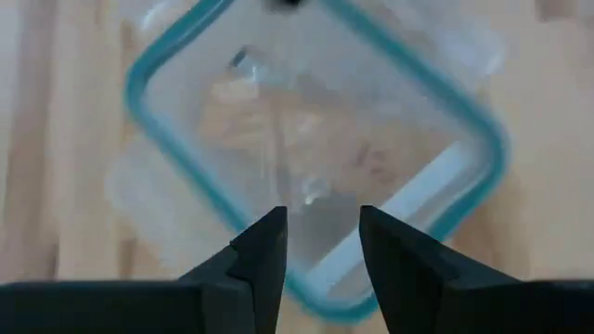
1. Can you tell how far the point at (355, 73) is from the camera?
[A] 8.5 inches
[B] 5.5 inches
[A]
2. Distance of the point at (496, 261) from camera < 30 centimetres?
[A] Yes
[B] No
[A]
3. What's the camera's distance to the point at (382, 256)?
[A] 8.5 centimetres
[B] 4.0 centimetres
[A]
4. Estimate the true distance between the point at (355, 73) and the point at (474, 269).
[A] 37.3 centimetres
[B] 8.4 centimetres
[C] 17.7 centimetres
[C]
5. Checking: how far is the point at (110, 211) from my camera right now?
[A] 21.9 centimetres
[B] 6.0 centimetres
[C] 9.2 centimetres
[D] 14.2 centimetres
[A]
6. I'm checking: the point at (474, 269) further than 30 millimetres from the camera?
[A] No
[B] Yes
[B]
